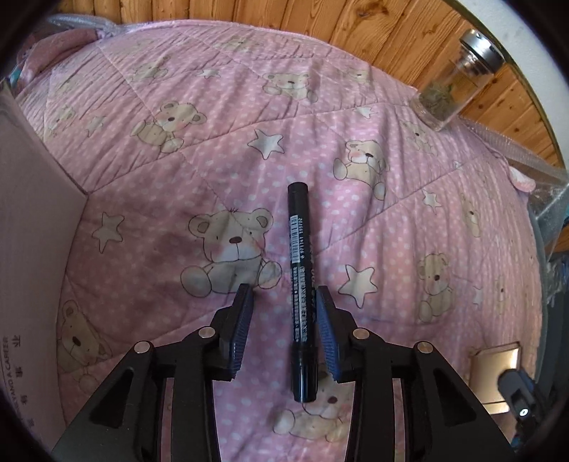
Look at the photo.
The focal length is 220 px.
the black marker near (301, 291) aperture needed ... 13 millimeters
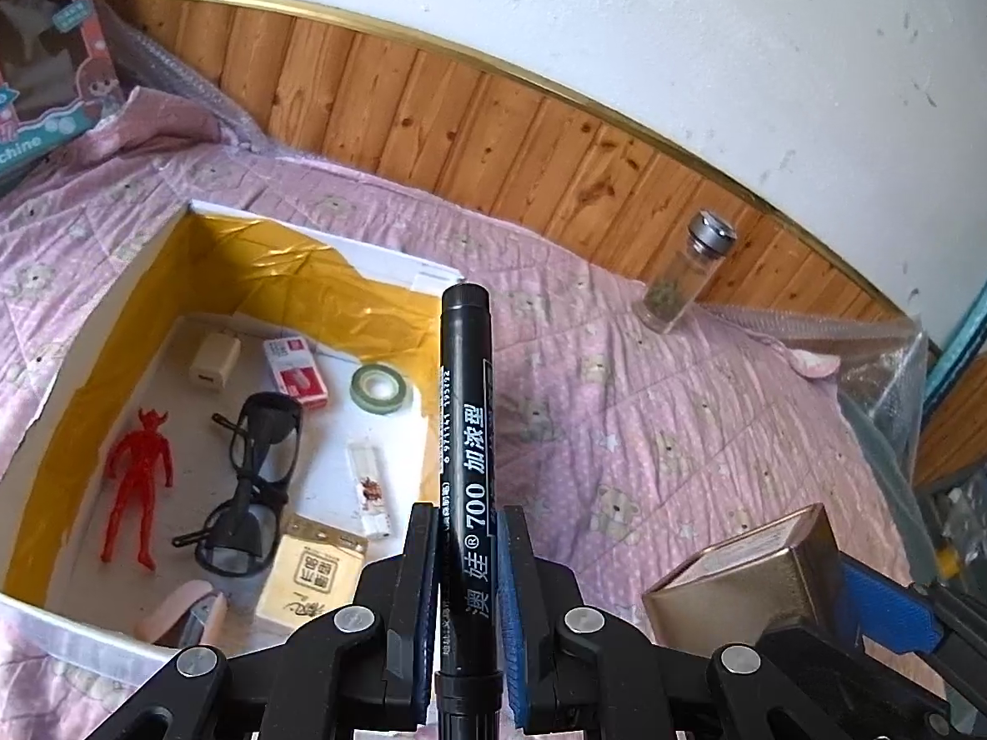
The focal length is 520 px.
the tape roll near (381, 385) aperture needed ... 51 millimeters
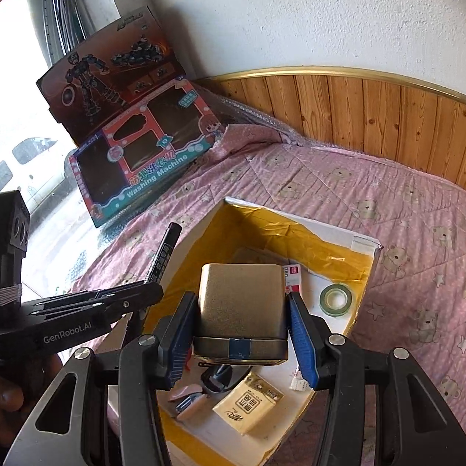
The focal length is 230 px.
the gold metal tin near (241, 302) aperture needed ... 45 millimeters
